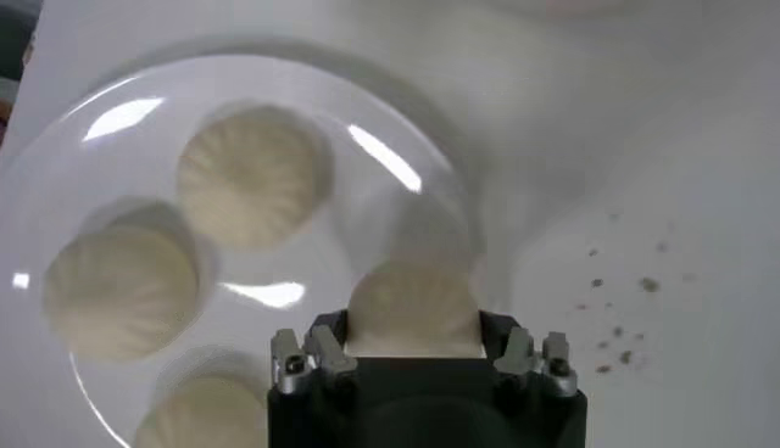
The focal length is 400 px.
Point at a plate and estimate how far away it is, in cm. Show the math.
Pixel: (93, 172)
Endpoints: (138, 74), (264, 386)
Apparent size = √((264 - 138)² + (386 - 74)²) = 336 px
Actual size ≈ 21.4 cm
Distance = focal length · actual size / apparent size = 400 · 21.4 / 336 = 25.5 cm
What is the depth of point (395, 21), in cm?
26.9
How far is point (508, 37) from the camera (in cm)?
27.7
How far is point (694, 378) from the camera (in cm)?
30.3
